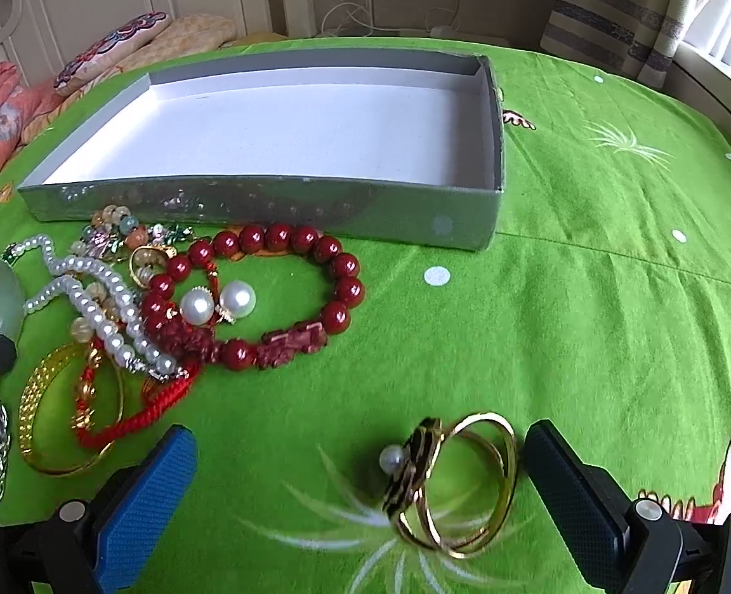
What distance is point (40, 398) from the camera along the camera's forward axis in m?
0.121

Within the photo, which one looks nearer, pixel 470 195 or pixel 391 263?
pixel 470 195

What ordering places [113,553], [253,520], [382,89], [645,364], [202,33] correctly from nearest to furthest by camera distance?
[113,553] < [253,520] < [645,364] < [382,89] < [202,33]

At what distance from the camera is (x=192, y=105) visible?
0.270m

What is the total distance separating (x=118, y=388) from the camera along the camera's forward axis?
0.409 feet

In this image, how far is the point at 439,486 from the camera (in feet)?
0.342

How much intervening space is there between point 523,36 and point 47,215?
1094 millimetres

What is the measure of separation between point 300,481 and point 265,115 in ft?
0.751

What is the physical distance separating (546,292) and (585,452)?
0.211 feet

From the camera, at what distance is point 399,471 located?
92mm

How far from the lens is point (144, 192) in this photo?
0.523 ft

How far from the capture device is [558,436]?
0.093 m

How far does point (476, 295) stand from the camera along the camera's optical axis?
0.476 ft

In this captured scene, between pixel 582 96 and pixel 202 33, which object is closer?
pixel 582 96

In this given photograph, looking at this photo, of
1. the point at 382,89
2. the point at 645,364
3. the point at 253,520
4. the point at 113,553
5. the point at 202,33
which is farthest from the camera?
the point at 202,33

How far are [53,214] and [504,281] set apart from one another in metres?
0.260

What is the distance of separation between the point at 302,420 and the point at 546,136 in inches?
8.58

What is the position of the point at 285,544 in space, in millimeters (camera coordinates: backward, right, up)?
(-95, -23, -71)

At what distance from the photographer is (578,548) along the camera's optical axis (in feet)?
0.221

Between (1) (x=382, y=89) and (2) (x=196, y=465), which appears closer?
(2) (x=196, y=465)

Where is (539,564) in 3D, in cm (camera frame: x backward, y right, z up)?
(-8.6, 5.1, -7.7)

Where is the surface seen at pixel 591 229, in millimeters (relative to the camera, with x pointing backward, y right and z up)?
(-163, 107, 33)

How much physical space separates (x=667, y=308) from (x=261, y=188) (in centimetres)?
18.0
